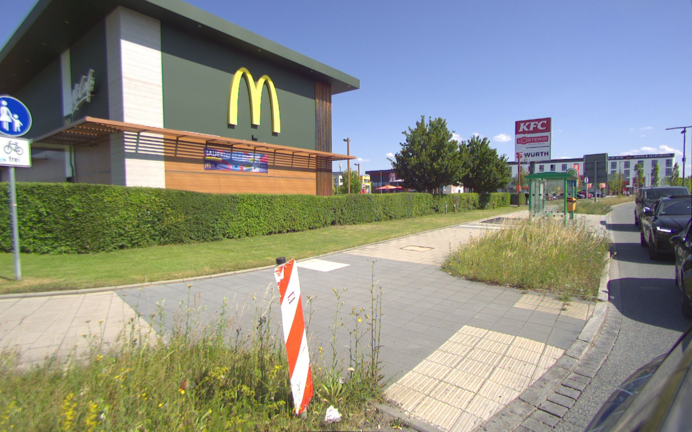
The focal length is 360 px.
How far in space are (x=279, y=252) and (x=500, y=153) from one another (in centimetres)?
2785

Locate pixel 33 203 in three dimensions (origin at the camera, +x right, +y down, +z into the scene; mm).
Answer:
(-7455, -191, 8667)

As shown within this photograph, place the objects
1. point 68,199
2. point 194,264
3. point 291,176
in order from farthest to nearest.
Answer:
point 291,176, point 68,199, point 194,264

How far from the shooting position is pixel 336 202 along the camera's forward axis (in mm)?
15590

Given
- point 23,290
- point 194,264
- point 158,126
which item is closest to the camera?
point 23,290

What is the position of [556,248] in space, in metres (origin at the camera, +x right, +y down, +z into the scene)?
(4.95, 0.81, 8.23)

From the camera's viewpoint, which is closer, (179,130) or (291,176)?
(179,130)

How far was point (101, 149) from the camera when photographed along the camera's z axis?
52.6 ft

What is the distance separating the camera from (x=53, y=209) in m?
8.73

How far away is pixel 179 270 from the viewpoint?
6964mm

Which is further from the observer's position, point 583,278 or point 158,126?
point 158,126

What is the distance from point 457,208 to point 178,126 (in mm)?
18337

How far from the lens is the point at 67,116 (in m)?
18.7

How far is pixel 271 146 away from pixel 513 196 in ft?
101

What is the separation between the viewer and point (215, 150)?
17720 mm

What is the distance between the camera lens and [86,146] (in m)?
17.1

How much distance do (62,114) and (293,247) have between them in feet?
57.4

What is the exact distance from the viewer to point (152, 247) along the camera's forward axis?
9.71m

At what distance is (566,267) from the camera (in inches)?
274

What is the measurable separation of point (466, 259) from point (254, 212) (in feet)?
24.2

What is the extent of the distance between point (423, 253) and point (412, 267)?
1.76 metres

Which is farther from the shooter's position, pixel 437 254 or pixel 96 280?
pixel 437 254

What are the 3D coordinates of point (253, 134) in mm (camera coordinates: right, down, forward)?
(-4787, -4022, 19394)
